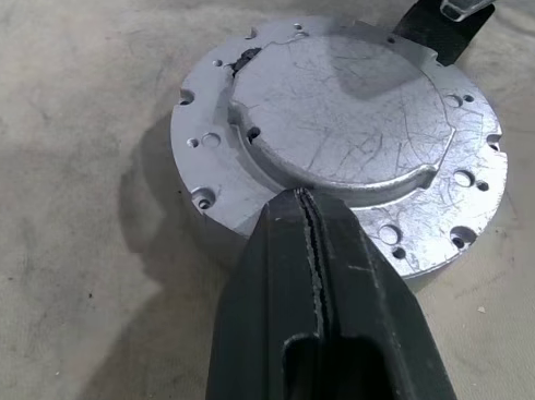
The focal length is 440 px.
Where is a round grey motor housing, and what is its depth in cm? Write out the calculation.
Position in the image: (344, 110)
Edge pixels: (171, 133), (506, 158)
Size in pixels = √((506 − 171)² + (158 − 133)²) = 336 px
Real size ≈ 9.0 cm
Distance from the camera = focal length × real size / size in pixels = 440 × 9.0 / 336 = 11.8 cm
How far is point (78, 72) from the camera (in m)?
0.175
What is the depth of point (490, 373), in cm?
11.5
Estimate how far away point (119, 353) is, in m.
0.115
